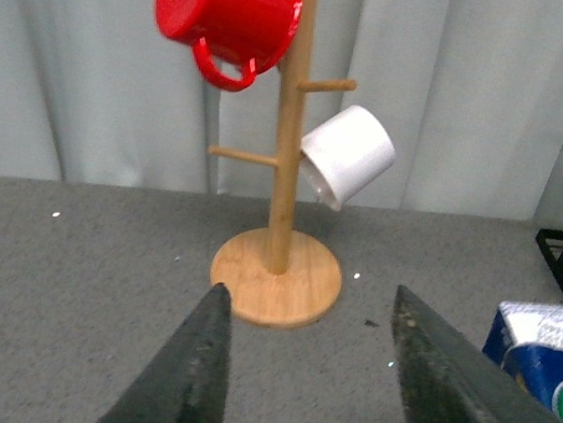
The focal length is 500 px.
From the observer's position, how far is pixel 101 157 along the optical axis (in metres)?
0.602

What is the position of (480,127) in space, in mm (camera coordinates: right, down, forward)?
(219, -93, 556)

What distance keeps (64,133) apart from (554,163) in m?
0.580

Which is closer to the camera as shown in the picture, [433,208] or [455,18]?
[455,18]

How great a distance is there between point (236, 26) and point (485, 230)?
1.410 feet

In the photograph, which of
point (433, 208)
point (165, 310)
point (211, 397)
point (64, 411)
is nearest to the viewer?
point (211, 397)

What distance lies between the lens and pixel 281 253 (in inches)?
18.71

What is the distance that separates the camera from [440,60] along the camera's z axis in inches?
20.27

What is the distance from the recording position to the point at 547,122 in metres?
0.547

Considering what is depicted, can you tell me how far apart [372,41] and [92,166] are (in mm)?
365

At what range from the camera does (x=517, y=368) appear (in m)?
0.203

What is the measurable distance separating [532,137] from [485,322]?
0.723 feet

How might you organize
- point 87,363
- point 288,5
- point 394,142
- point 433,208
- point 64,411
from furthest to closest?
point 433,208 > point 394,142 > point 87,363 > point 64,411 > point 288,5

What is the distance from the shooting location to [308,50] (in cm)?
35.4

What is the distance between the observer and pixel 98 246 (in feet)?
1.703

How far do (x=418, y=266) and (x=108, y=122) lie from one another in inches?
15.23

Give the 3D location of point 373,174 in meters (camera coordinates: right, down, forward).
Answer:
(0.078, -0.031, 0.427)

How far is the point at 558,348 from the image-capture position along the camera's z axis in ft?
0.655

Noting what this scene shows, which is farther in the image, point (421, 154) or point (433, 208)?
point (433, 208)

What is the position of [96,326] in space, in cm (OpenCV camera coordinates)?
(-16.5, 10.2, 43.5)

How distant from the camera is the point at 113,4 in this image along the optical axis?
48.7 cm

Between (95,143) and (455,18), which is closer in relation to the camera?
(455,18)

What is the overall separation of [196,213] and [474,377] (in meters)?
0.525
